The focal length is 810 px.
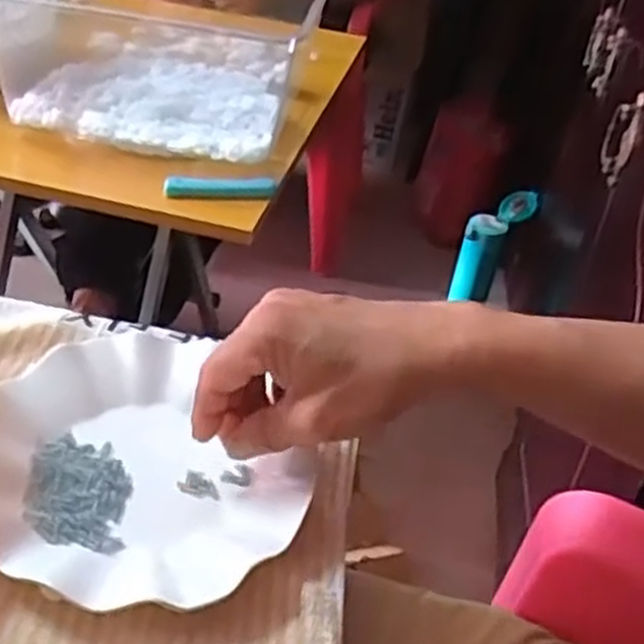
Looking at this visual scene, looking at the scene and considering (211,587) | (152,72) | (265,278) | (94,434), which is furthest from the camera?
(265,278)

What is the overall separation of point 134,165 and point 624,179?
46.3 centimetres

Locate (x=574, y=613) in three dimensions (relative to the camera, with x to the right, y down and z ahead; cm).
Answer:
(14.0, 16.2, 47.8)

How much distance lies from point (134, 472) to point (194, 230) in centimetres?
30.3

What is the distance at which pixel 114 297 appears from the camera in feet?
3.907

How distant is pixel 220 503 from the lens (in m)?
0.433

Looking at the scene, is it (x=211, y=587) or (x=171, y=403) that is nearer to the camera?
(x=211, y=587)

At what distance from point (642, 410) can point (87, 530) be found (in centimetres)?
27.6

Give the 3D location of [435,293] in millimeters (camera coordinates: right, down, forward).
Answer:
(224, -63, 1662)

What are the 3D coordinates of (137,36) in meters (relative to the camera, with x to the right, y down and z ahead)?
(-0.232, -0.360, 0.977)

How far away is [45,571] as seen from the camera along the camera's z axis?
365 mm

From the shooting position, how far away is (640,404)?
0.400 metres

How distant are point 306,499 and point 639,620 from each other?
200mm

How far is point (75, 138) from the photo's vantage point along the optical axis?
756 millimetres

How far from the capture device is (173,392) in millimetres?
491

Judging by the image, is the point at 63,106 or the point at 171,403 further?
the point at 63,106

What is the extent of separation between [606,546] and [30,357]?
0.354m

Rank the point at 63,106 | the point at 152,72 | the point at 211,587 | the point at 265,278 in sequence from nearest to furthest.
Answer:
the point at 211,587 < the point at 63,106 < the point at 152,72 < the point at 265,278

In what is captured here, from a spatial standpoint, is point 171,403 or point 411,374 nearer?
point 411,374

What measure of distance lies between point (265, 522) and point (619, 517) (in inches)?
7.95

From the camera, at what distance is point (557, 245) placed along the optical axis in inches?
56.01

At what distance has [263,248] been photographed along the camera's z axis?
1.462m

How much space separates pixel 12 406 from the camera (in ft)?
1.467
